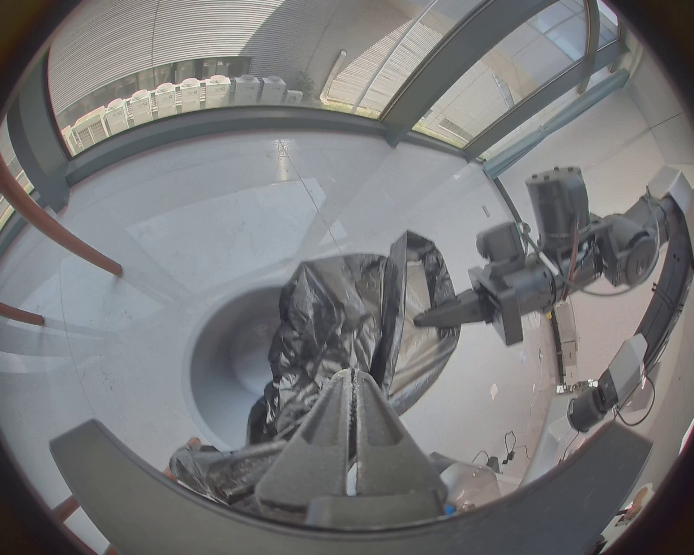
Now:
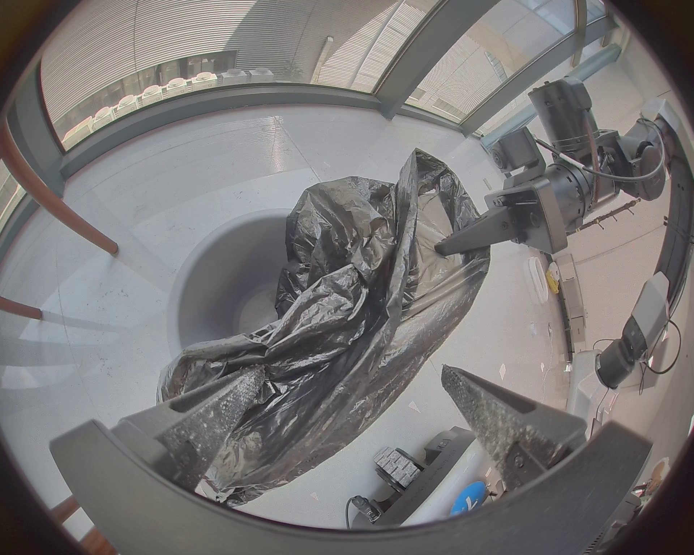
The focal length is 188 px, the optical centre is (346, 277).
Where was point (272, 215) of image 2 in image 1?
[272, 283]
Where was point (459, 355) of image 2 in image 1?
[447, 383]
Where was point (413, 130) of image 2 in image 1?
[416, 157]
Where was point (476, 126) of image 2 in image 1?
[479, 151]
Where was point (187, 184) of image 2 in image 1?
[191, 211]
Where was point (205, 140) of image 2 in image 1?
[211, 164]
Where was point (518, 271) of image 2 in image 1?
hidden
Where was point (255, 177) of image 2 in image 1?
[257, 209]
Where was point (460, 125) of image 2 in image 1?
[463, 151]
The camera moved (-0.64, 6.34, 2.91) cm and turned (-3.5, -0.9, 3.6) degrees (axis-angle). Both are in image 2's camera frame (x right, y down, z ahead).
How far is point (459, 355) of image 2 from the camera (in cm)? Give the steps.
Match in image 1: (447, 383)
Lens distortion: too large to triangulate
Depth by eye ~ 58.3 cm
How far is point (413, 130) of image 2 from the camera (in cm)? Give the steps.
Match in image 1: (416, 157)
Lens distortion: too large to triangulate
Depth by eye ~ 95.3 cm
